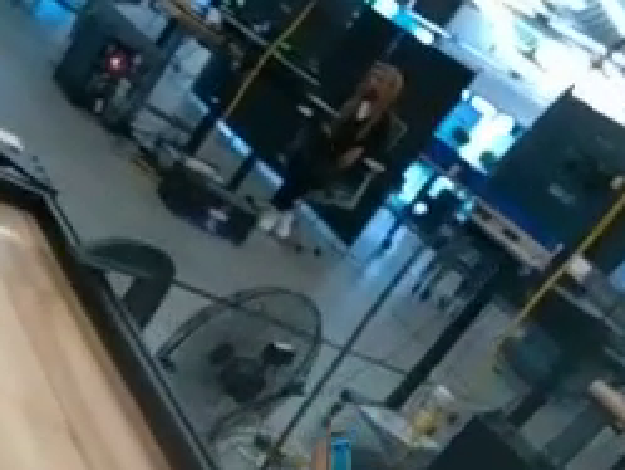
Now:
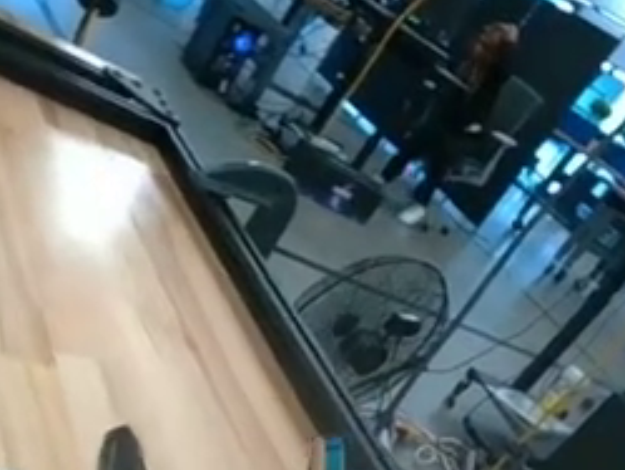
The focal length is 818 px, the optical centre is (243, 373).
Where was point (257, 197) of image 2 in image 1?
[135, 270]
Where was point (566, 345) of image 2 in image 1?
[434, 364]
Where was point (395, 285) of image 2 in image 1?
[271, 314]
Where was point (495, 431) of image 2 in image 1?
[369, 450]
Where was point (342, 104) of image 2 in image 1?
[217, 126]
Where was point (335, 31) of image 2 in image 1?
[208, 53]
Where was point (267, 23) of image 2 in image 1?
[141, 44]
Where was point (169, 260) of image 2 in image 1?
[50, 344]
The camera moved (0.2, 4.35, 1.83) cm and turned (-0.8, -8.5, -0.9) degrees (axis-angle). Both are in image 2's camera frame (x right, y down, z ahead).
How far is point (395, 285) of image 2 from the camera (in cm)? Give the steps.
In image 1: (271, 314)
Lens distortion: small
Without the rotation = (271, 314) rotated by (0.8, 8.5, 0.9) degrees = (395, 303)
Disparity in y = 303 − 285 = 18 px
Pixels from centre = 303 − 373 = -70 px
Depth = (focal length × move down − pixels from centre × move ahead) / disparity = (818 × 4.35 − (-70) × 1.83) / 18 = (3558.3 − (-128.1)) / 18 = 3686.4 / 18 = 204.8 cm
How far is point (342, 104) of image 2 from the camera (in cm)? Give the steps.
In image 1: (217, 126)
Lens distortion: small
Without the rotation = (217, 126) rotated by (0.8, 8.5, 0.9) degrees = (343, 112)
Disparity in y = 112 − 104 = 8 px, too small to triangulate
Depth by eye ≈ 465.6 cm
